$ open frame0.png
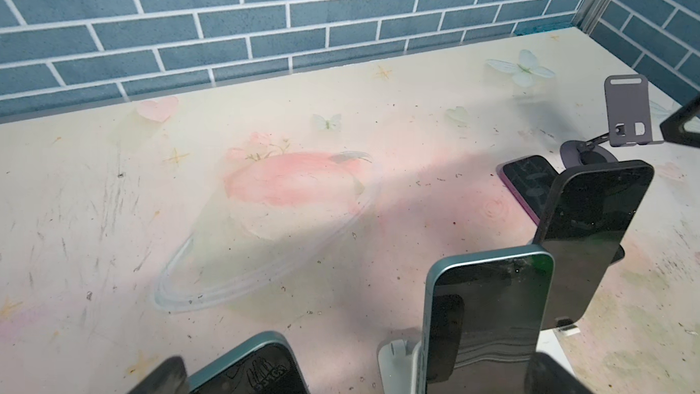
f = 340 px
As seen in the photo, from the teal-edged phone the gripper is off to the left.
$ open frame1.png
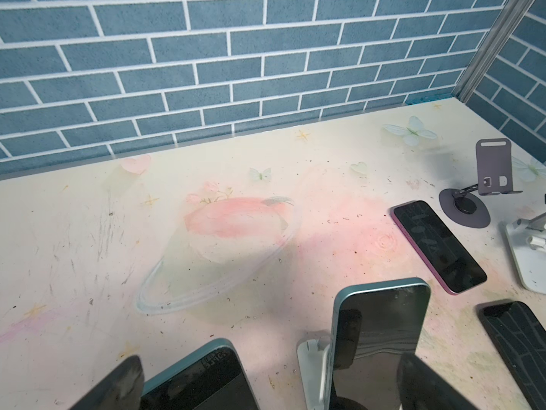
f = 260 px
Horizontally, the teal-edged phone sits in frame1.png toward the right.
